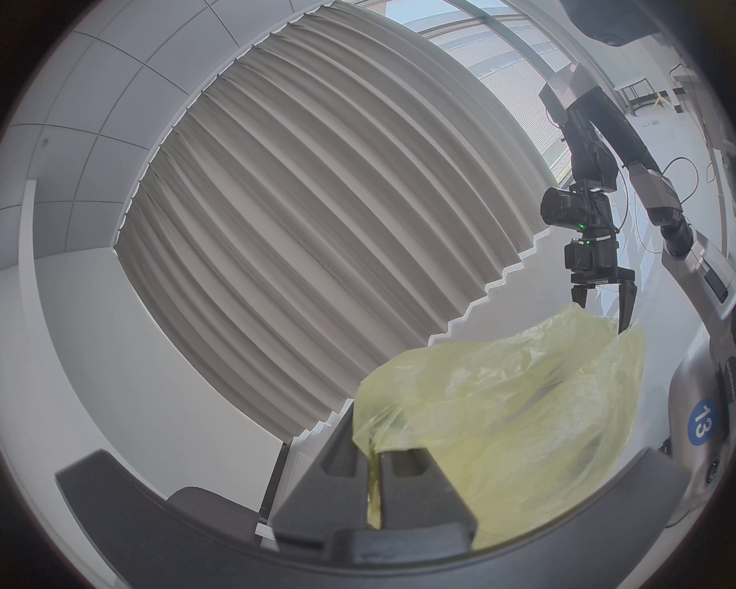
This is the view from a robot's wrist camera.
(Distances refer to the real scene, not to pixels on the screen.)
The distance separating the point at (x=322, y=133) and the point at (x=488, y=229) is roughly 1.291 metres.
The estimated distance from the point at (x=212, y=165) to the point at (x=455, y=163) is 1.762 metres.
The point at (x=212, y=165) sits 1.084 metres from the camera.
The Euclidean distance from the point at (x=199, y=199) to the point at (x=296, y=142) measures 0.834 metres.
As for the point at (x=196, y=304) and the point at (x=199, y=199), the farther away is the point at (x=196, y=304).
For the point at (x=322, y=133) versus the point at (x=488, y=229), closer to the camera is the point at (x=322, y=133).
